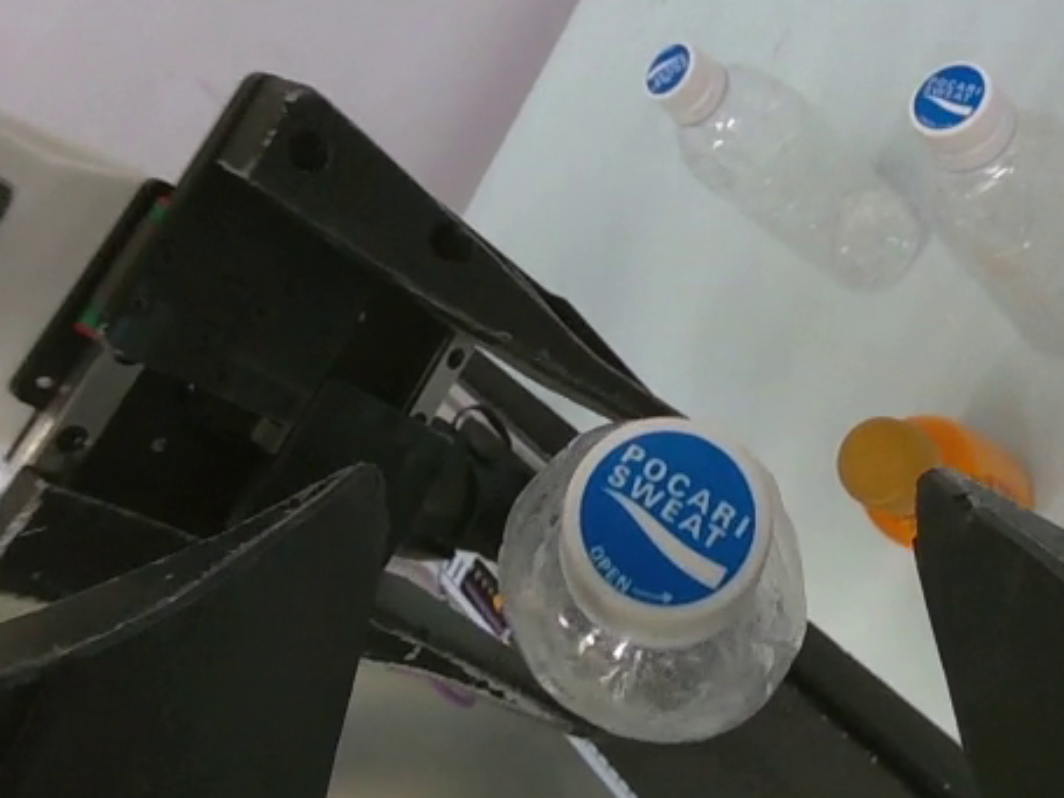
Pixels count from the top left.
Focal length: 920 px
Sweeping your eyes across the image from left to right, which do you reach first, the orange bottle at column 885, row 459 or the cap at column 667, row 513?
The cap.

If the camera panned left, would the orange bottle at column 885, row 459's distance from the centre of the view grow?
Yes.

